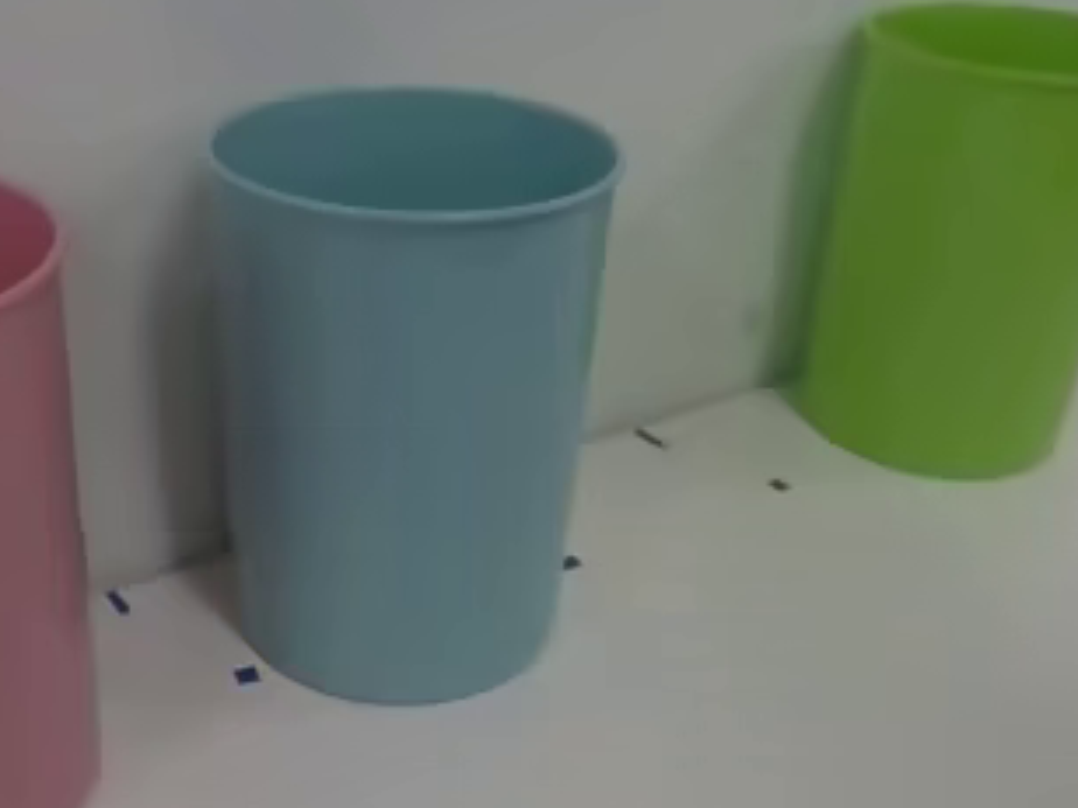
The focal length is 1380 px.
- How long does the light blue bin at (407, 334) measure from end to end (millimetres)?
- Maybe 267 millimetres.
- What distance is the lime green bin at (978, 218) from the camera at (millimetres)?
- 697 millimetres or so.
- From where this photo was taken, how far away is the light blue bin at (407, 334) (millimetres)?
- The depth is 498 millimetres.
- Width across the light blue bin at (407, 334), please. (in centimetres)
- About 14.5 centimetres, judging by the image.
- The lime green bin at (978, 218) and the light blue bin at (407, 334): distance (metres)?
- Approximately 0.367 metres.
